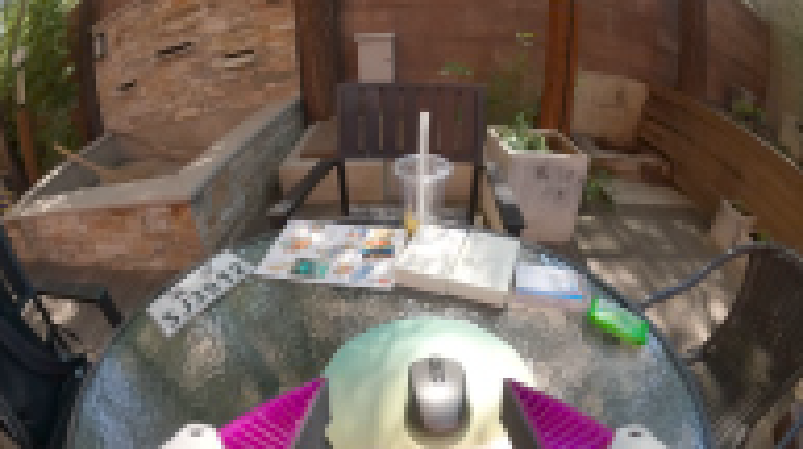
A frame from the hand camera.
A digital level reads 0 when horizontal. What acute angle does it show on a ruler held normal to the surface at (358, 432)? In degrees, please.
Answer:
88°
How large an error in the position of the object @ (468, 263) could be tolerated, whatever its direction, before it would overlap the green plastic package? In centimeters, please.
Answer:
11.0 cm
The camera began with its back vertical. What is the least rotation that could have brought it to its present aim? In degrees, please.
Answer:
31°
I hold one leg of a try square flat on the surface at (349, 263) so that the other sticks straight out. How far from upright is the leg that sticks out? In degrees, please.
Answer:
1°
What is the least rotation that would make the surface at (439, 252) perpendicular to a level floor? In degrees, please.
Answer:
89°
